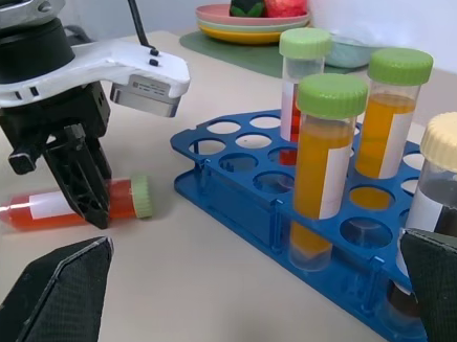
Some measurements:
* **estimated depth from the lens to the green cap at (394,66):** 23 cm
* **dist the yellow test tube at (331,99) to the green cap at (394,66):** 6 cm
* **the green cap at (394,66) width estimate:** 4 cm
